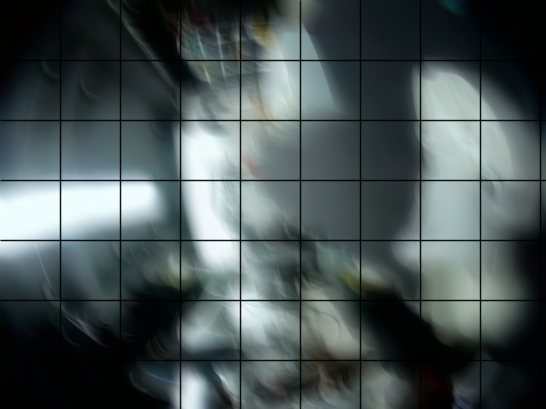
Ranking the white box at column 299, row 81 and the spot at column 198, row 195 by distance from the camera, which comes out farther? the spot at column 198, row 195
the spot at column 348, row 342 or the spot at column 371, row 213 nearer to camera the spot at column 371, row 213
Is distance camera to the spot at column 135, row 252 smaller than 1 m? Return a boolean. false
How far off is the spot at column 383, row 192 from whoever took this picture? around 0.28 m
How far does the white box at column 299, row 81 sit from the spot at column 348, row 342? around 3.06 m
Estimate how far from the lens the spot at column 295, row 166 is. around 0.82 m
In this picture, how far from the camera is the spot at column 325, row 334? around 3.03 m
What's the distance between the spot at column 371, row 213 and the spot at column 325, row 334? around 4.01 m
